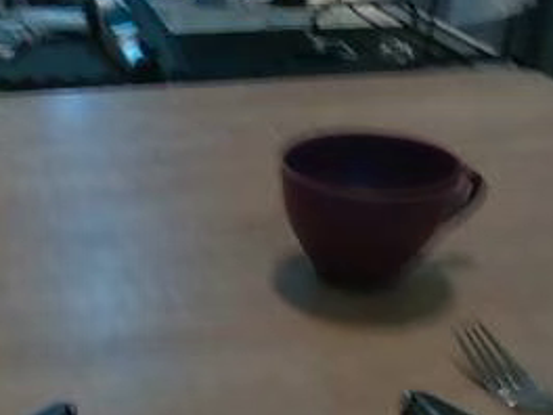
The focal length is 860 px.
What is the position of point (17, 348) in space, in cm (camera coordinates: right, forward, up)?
(-12.2, 39.2, -6.6)

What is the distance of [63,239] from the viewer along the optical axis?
49.6 cm

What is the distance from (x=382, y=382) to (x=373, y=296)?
0.241 feet

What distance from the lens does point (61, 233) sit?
0.504 meters

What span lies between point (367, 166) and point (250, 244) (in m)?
0.081

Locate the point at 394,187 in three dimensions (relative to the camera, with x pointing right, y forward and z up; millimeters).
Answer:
(61, 468, 9)

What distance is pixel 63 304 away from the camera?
0.431m

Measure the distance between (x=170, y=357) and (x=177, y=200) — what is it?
0.178 metres

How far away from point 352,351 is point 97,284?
14.1 cm

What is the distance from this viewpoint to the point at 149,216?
53.0cm

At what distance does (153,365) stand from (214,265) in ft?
0.331

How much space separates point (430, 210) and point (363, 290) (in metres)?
0.058

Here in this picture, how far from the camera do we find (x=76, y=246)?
0.490m

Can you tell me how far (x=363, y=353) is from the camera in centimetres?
40.3

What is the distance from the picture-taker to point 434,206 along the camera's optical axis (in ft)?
1.393

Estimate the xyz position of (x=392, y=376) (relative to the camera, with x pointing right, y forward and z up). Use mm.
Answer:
(52, 388, -76)

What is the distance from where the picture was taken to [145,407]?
0.357 meters

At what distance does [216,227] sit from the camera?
521mm
